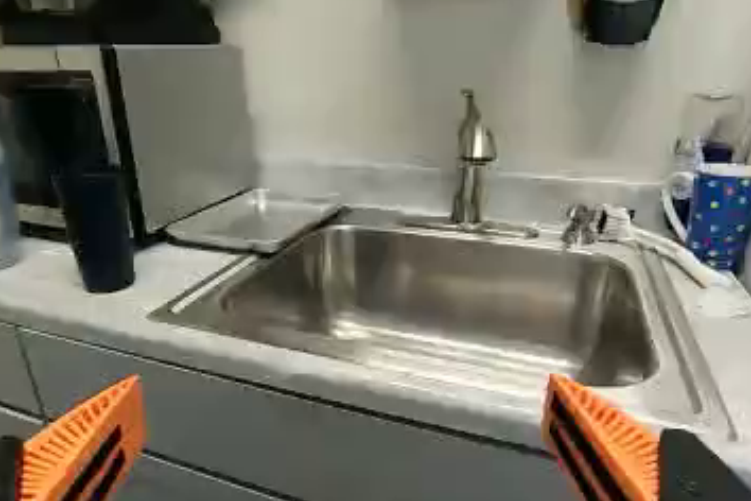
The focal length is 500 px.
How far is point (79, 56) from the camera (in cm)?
71.6
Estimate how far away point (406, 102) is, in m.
0.998
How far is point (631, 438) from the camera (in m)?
0.139
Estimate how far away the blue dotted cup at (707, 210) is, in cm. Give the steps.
Physical size ≈ 13.0 cm
Edges: (694, 253), (723, 165)
Apparent size = √((723 - 694)² + (253 - 165)²) = 93 px
Depth = focal length × physical size / apparent size = 500 × 13.0 / 93 = 69.9 cm
